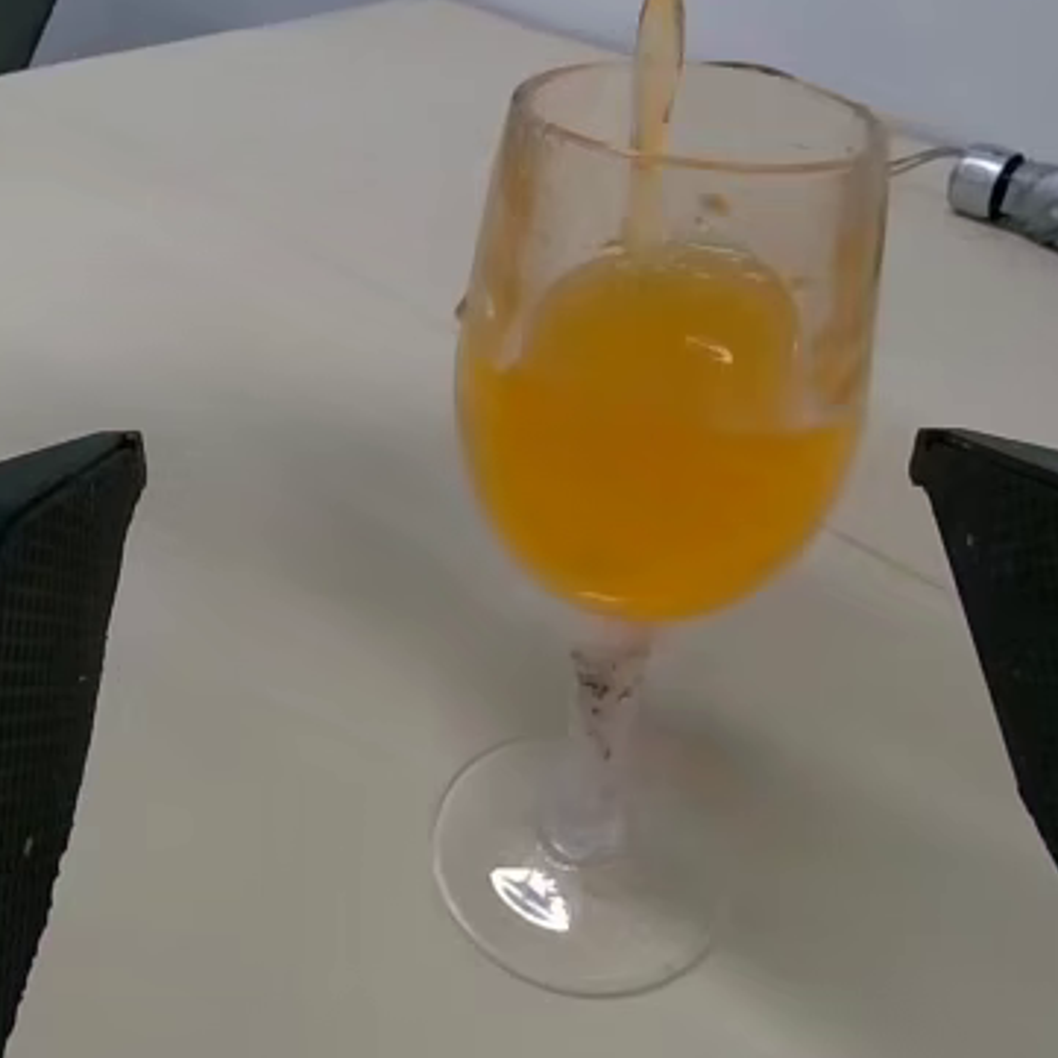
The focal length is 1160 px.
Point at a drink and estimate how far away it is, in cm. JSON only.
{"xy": [652, 452], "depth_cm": 17.3}
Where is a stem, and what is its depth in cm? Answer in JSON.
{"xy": [587, 798], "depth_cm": 25.5}
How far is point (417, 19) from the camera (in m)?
0.875
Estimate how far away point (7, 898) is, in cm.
7.1
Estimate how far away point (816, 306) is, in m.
0.170
